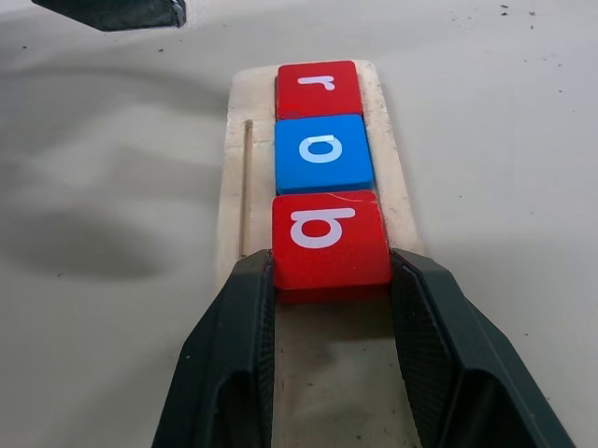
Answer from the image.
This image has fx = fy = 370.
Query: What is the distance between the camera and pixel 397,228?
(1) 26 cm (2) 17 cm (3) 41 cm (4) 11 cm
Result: 4
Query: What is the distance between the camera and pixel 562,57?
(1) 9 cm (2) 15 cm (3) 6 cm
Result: 2
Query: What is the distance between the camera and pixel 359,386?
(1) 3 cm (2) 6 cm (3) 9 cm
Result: 3
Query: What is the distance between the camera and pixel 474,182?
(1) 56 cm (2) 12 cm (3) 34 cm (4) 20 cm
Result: 2
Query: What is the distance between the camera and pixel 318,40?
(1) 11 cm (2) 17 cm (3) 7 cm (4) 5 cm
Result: 2
